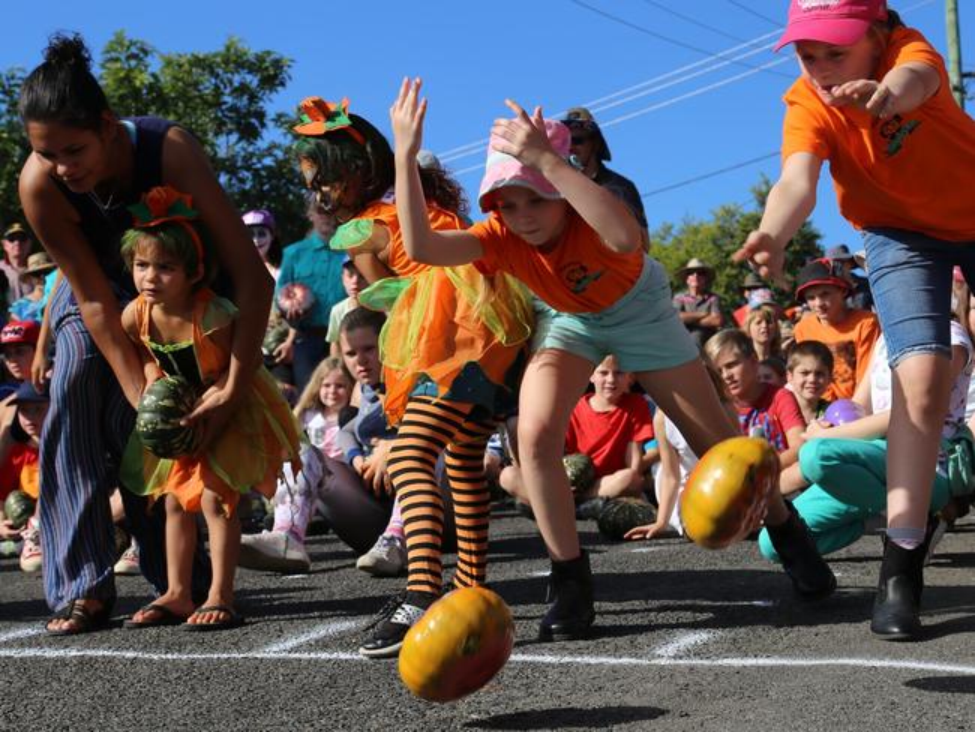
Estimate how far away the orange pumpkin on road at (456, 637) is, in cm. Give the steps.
Edges: (401, 645), (513, 644)
True size across the view: about 26.3 cm
Apparent size = sqrt((513 - 401)^2 + (645 - 644)^2) = 112 px
Focal length: about 1380 px
Distance = focal length * true size / apparent size = 1380 * 26.3 / 112 = 324.1 cm
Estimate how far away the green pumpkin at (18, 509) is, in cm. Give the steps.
Edges: (17, 490), (17, 529)
True size across the view: about 24.4 cm
Apparent size = 529 - 490 = 39 px
Distance = focal length * true size / apparent size = 1380 * 24.4 / 39 = 863.4 cm
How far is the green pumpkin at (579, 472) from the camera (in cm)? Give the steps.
Edges: (572, 453), (585, 494)
True size across the view: about 26.5 cm
Apparent size = sqrt((585 - 572)^2 + (494 - 453)^2) = 43 px
Distance = focal length * true size / apparent size = 1380 * 26.5 / 43 = 850.5 cm
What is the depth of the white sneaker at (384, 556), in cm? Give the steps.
Edges: (355, 562), (406, 561)
True size across the view: about 23.2 cm
Apparent size = sqrt((406 - 355)^2 + (562 - 561)^2) = 51 px
Distance = focal length * true size / apparent size = 1380 * 23.2 / 51 = 627.8 cm
